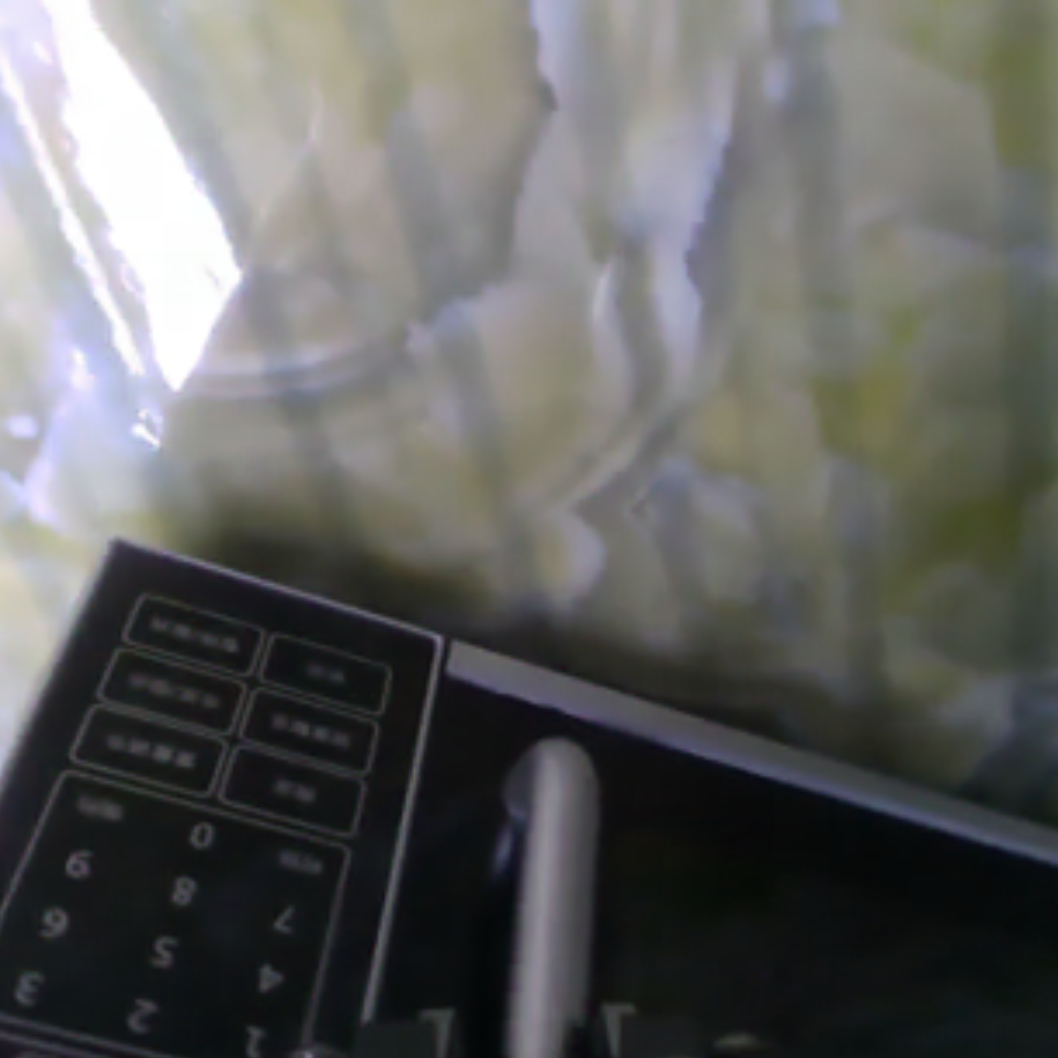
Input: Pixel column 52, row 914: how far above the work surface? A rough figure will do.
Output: 126mm
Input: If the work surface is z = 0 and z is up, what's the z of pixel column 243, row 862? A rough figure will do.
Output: 104mm
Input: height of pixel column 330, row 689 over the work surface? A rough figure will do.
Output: 53mm
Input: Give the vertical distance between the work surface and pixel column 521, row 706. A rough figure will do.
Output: 39mm
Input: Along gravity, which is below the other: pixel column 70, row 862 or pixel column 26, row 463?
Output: Pixel column 26, row 463
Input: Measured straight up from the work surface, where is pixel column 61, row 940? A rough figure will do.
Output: 131mm
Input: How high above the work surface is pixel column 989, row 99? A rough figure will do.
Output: 0mm
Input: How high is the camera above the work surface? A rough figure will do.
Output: 298mm
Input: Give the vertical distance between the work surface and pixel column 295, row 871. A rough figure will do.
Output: 103mm
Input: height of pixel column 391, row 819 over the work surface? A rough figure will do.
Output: 84mm
